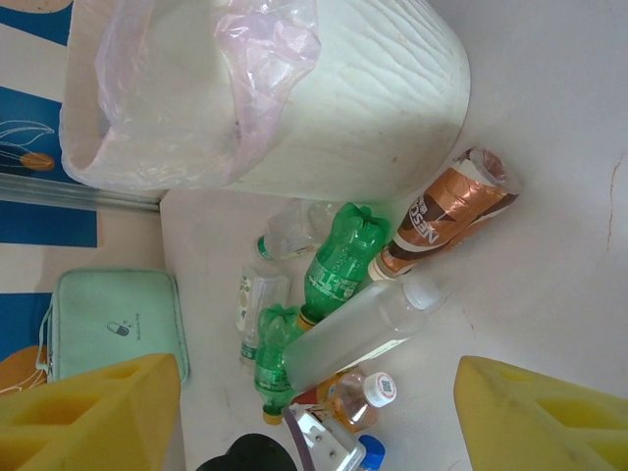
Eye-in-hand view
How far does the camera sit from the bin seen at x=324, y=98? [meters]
About 0.253 m.
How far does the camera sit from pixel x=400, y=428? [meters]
About 0.396 m.
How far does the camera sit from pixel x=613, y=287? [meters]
About 0.275 m.
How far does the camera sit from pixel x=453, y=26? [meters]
About 0.388 m.
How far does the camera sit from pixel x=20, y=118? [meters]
About 0.687 m.
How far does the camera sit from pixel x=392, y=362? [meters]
About 0.412 m.
